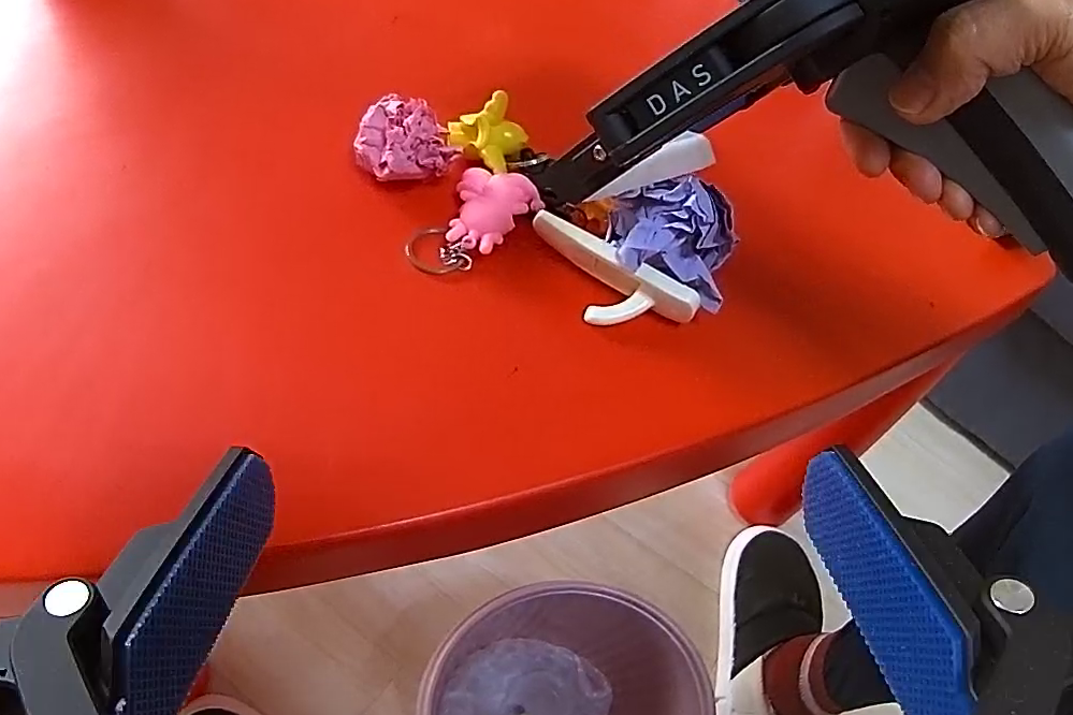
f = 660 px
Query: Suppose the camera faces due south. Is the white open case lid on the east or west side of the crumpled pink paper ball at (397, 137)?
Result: west
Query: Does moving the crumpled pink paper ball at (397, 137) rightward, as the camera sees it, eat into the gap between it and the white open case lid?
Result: yes
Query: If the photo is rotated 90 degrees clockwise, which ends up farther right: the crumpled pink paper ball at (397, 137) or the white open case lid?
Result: the crumpled pink paper ball
